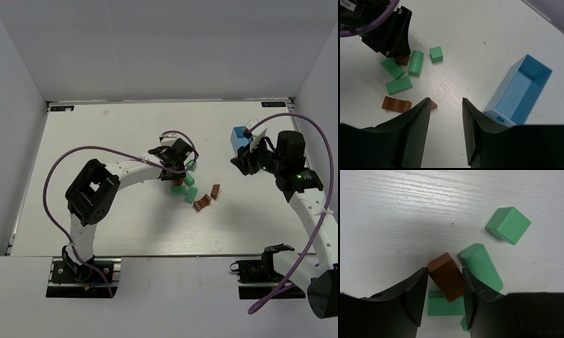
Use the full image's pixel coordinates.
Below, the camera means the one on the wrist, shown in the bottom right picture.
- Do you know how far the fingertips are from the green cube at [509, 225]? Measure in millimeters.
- about 82 millimeters
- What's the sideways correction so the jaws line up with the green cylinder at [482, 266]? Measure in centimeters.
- right by 4.3 centimeters
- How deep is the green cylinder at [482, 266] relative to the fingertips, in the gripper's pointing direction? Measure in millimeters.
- about 6 millimeters
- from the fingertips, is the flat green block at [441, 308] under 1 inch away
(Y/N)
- N
